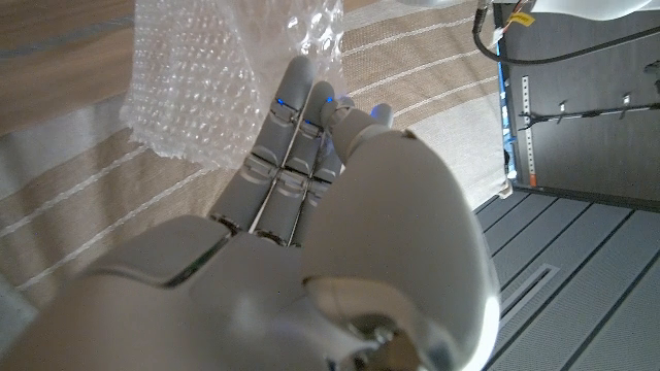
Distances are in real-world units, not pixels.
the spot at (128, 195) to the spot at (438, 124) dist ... 3ft
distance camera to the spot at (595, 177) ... 5ft
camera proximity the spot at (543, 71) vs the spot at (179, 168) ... The spot at (179, 168)
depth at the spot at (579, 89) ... 5ft
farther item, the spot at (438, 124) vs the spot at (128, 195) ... The spot at (438, 124)
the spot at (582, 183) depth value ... 6ft
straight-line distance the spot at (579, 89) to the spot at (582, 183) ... 2ft
